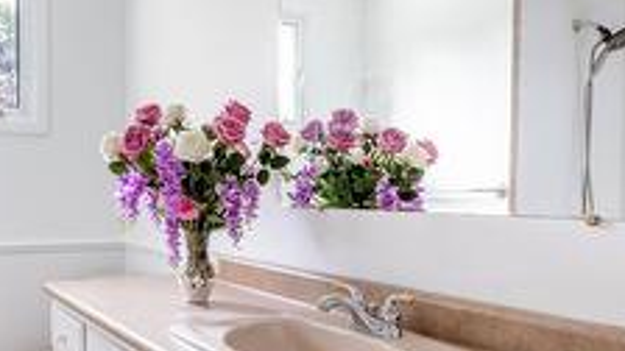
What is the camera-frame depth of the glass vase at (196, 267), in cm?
194.9
